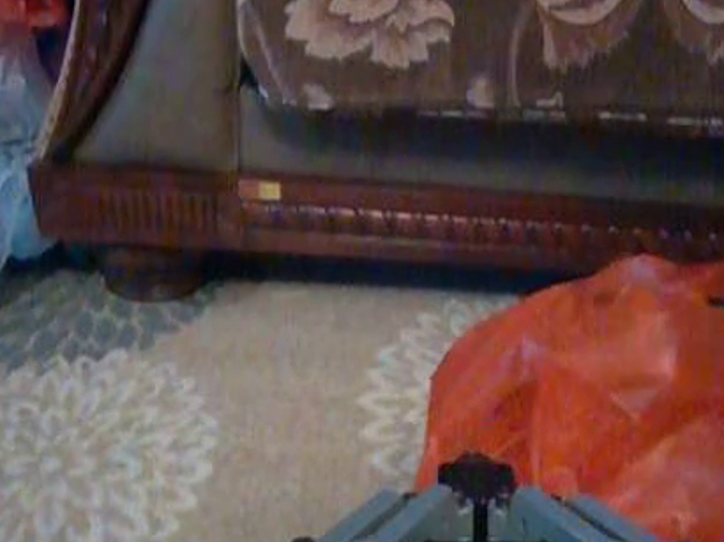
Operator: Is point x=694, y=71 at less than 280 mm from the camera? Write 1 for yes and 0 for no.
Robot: 0
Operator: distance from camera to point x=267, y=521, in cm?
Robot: Estimated at 60.1 cm.
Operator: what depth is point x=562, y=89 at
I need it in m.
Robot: Close to 0.655 m.
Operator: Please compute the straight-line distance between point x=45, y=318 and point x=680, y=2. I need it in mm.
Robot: Straight line: 883 mm.
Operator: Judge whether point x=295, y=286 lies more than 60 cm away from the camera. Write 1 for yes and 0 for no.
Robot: 1
